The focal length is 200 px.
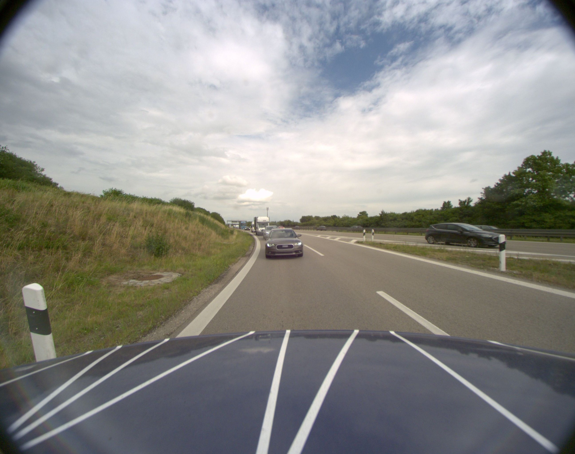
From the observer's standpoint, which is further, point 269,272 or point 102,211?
point 102,211

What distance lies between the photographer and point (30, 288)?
188 inches

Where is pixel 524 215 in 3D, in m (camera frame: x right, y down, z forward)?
(34.91, -2.07, 29.93)

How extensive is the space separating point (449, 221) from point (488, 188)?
8.18 metres

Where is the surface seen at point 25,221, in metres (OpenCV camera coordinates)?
(-8.71, -0.26, 6.70)

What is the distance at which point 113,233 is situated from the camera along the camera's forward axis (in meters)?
9.49

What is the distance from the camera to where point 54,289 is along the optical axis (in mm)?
4678

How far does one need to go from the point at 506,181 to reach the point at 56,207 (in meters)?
50.4

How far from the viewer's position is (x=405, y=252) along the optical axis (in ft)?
33.5

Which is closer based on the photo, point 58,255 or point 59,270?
point 59,270

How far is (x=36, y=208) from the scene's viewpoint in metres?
7.63

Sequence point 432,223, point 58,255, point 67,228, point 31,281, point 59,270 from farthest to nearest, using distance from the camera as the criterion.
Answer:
point 432,223 > point 67,228 > point 58,255 > point 59,270 > point 31,281

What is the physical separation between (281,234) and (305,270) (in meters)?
3.92

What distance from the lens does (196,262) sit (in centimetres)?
1109

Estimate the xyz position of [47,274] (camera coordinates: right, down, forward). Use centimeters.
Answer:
(-615, 116, 515)

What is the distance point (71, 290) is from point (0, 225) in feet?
11.0

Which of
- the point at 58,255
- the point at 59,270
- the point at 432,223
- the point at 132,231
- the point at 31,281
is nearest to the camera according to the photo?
the point at 31,281

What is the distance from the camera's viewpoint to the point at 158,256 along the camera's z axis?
31.2ft

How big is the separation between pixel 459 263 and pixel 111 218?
53.1 feet

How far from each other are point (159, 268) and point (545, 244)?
76.7ft

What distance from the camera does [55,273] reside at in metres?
5.42

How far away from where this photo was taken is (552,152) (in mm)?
29041

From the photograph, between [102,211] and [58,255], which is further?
[102,211]
